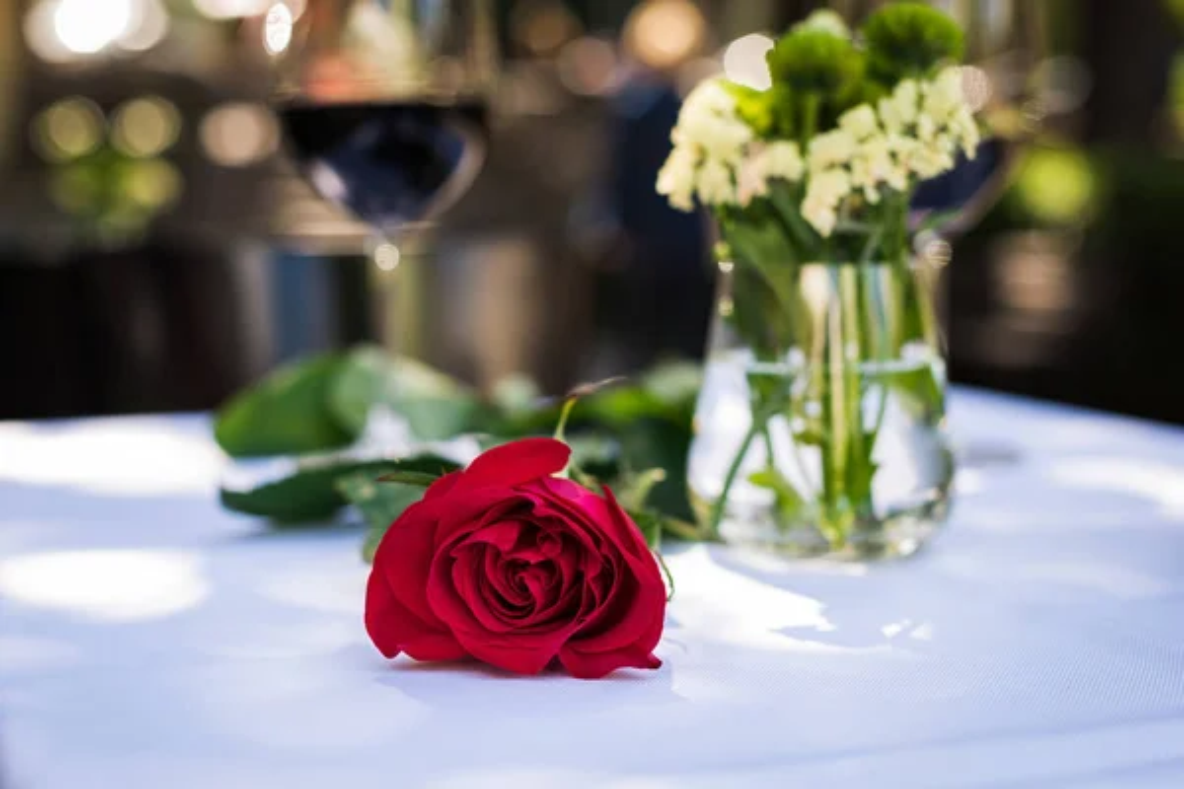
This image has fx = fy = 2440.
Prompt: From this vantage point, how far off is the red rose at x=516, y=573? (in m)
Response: roughly 0.662 metres

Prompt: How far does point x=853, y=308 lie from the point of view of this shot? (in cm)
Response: roughly 76.6 centimetres

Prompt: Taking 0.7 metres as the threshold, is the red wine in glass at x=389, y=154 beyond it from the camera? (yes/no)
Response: yes

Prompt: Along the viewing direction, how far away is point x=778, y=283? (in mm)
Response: roughly 769 millimetres

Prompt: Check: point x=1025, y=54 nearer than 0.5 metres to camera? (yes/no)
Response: no

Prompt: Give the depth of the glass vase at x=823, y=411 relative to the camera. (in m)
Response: roughly 0.765 metres

